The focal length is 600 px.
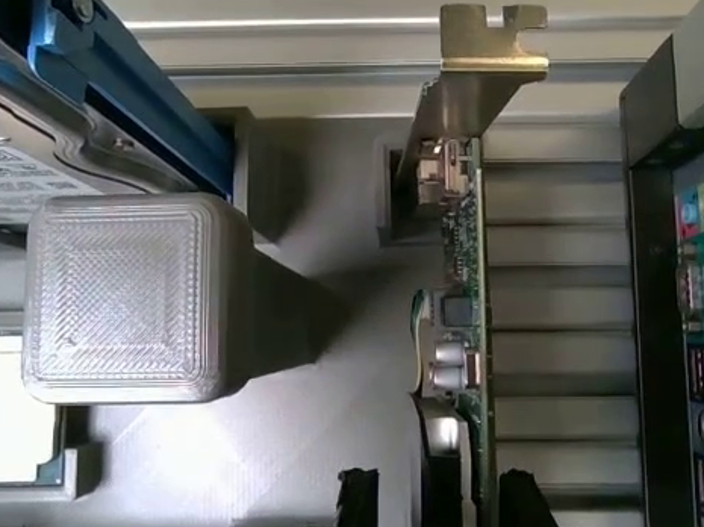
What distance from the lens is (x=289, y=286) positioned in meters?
0.169

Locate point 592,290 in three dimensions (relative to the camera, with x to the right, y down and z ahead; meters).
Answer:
(0.090, 0.010, 0.216)

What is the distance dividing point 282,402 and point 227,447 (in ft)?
0.083

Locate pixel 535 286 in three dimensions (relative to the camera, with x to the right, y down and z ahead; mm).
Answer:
(69, 9, 219)

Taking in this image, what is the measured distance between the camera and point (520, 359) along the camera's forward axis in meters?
0.216

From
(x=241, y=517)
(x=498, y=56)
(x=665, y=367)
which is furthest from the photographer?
(x=241, y=517)

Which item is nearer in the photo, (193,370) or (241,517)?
(193,370)

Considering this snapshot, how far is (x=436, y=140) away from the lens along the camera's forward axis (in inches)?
5.72

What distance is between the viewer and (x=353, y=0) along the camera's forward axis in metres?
0.241

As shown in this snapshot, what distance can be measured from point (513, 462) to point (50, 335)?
175 mm

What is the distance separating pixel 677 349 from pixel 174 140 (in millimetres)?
170

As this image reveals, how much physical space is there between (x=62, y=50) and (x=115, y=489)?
169 mm

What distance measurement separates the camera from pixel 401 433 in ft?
0.698

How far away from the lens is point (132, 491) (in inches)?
8.59

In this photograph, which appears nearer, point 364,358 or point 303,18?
point 364,358

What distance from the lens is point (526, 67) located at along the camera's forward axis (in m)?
0.101

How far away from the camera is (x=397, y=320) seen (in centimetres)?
21.8

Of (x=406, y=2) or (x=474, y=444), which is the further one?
(x=406, y=2)

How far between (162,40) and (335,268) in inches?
4.72

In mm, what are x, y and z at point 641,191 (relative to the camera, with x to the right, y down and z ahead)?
(102, -25, 203)

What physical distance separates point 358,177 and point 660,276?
113 millimetres

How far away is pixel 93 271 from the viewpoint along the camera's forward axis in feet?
0.268

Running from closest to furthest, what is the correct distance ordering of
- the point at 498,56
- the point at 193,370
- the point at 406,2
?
1. the point at 193,370
2. the point at 498,56
3. the point at 406,2
